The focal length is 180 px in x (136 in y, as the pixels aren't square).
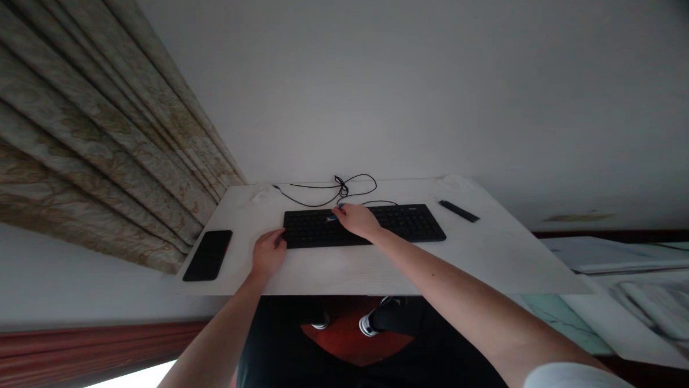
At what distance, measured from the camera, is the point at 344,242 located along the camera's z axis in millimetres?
454

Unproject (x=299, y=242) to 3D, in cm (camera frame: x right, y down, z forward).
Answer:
(-11.5, 16.6, 44.6)

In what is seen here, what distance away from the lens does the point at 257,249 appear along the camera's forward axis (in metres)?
0.39

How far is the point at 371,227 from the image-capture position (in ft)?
1.26

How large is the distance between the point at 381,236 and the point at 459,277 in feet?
0.43

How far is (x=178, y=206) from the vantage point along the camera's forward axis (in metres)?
0.37

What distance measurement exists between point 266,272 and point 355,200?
0.36 metres

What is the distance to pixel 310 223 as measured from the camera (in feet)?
1.62

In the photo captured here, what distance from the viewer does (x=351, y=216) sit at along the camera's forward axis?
404mm

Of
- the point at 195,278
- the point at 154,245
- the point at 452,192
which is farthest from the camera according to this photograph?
the point at 452,192

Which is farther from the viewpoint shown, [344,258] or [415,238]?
[415,238]

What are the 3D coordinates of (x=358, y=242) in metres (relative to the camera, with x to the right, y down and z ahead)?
(0.031, 0.158, 0.455)

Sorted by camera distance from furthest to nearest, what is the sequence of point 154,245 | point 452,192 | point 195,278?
1. point 452,192
2. point 195,278
3. point 154,245

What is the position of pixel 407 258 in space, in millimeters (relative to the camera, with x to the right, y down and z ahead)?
(102, 144, 322)

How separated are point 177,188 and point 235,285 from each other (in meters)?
0.32

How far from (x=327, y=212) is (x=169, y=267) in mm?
439

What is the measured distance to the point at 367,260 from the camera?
41.9 centimetres

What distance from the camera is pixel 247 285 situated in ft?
1.07

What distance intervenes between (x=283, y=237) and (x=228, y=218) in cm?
20.1

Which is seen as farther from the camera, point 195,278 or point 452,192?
point 452,192

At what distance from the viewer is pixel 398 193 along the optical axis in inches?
24.40

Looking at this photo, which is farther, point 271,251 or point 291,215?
point 291,215

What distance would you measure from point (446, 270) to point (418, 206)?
0.29 m
